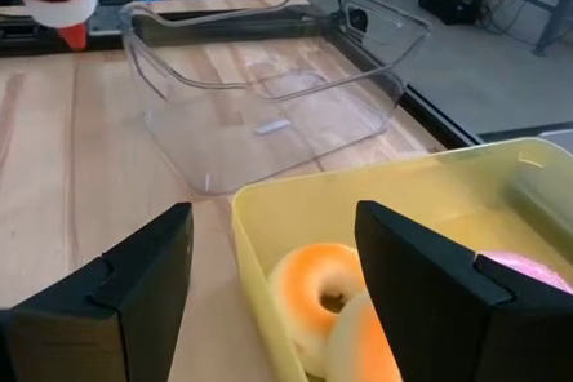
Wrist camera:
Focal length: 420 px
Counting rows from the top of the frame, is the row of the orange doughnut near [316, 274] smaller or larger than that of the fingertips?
larger
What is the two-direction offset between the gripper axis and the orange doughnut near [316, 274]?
right 32 mm / down 101 mm
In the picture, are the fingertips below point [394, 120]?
yes
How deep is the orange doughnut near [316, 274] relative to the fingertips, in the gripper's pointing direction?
about 115 mm
